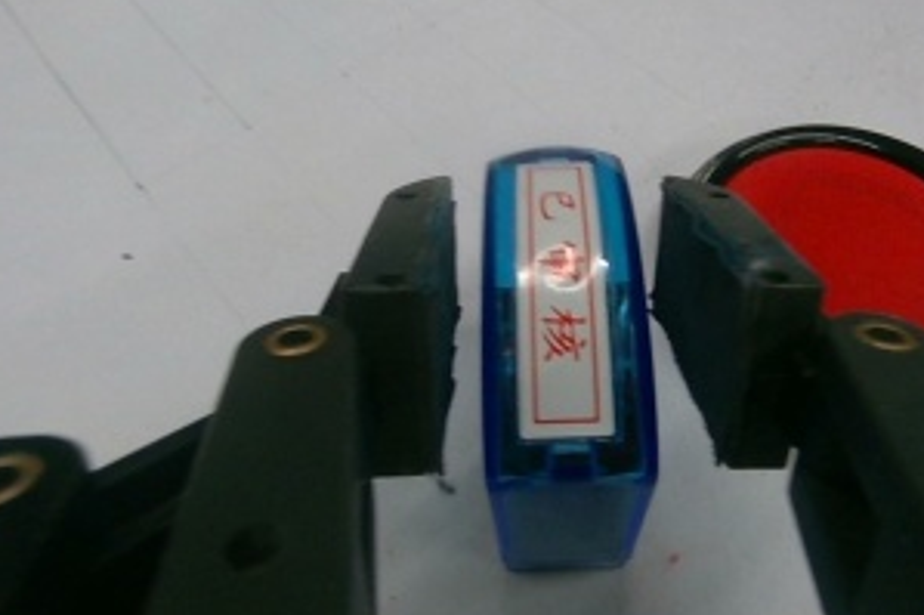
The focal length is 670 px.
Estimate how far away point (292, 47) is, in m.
0.191
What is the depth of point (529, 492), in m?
0.076
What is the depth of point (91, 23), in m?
0.199
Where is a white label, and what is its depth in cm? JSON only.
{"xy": [563, 378], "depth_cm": 7.5}
